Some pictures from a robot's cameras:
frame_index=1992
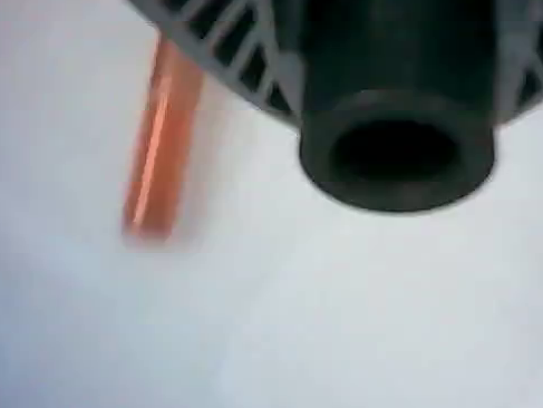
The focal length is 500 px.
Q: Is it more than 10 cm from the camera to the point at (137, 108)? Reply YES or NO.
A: YES
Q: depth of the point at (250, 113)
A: Roughly 23 cm.
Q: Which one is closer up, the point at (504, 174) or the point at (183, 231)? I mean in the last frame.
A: The point at (504, 174) is in front.
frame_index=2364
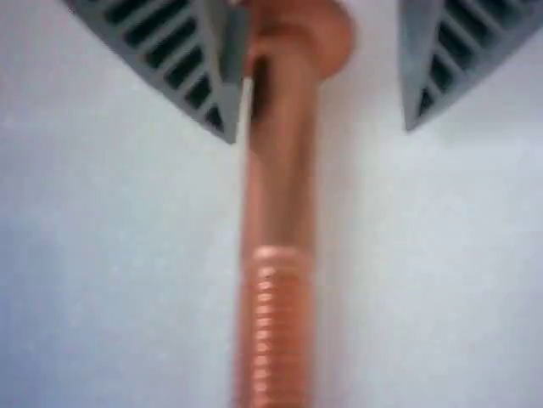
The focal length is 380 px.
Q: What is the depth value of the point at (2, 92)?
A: 13 cm, roughly.
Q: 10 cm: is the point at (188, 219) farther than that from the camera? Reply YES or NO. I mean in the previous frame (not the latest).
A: YES
